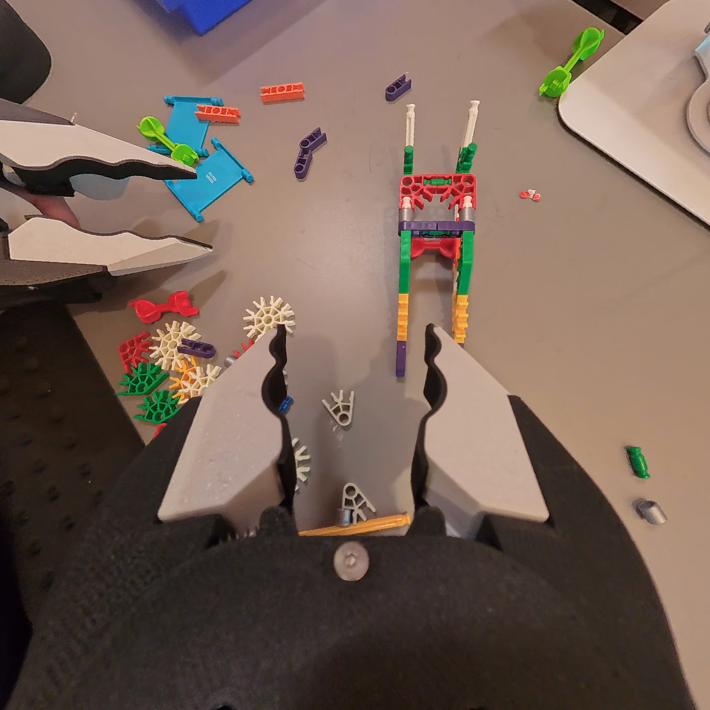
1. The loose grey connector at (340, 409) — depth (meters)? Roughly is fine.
approx. 0.21 m
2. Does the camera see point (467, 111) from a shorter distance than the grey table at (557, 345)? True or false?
false
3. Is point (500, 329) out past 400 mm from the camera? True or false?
false
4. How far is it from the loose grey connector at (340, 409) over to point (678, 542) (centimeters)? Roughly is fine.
approx. 21 cm
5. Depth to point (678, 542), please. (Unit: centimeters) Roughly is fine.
approx. 17 cm
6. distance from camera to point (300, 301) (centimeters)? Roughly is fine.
approx. 23 cm
